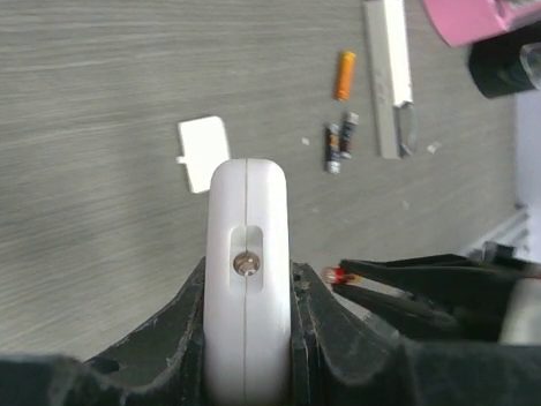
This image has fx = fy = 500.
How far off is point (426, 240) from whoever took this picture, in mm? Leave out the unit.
598
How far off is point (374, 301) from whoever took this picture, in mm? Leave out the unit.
297
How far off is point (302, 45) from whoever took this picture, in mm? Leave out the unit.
413
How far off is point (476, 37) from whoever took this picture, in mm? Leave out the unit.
577
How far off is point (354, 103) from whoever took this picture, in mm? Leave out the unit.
472
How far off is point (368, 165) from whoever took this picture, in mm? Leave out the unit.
496
